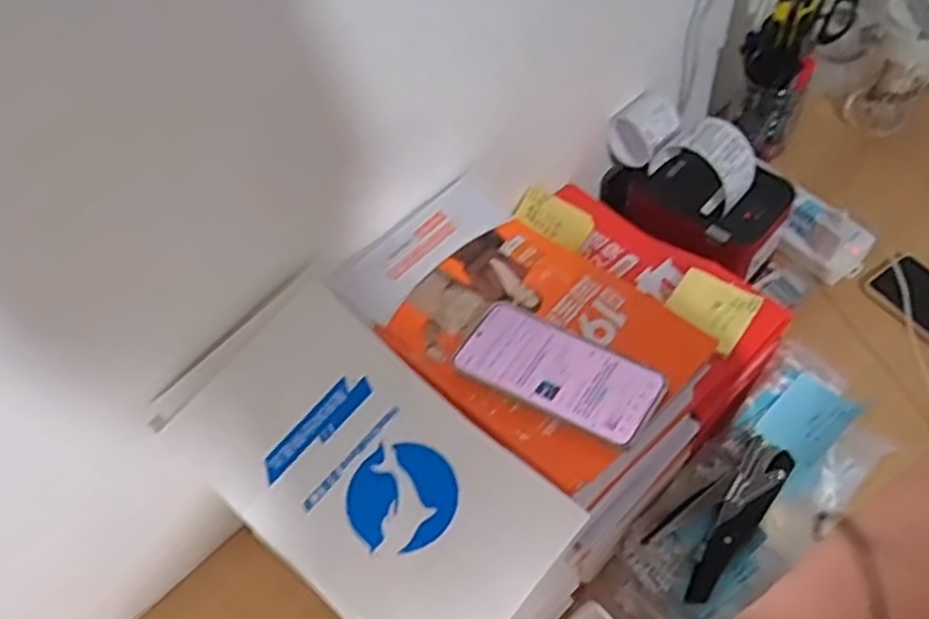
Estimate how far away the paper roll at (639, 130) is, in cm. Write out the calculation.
Opposite edges: (611, 159), (670, 100)
True span across the view ≈ 9.2 cm
Apparent span = √((670 − 611)² + (159 − 100)²) = 83 px
Focal length ≈ 770 px
Depth = focal length × true span / apparent span = 770 × 9.2 / 83 = 85.3 cm
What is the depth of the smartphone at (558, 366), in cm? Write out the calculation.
Opposite edges: (470, 332), (649, 415)
True span across the view ≈ 14.8 cm
Apparent span = √((649 − 470)² + (415 − 332)²) = 197 px
Depth = focal length × true span / apparent span = 770 × 14.8 / 197 = 57.8 cm
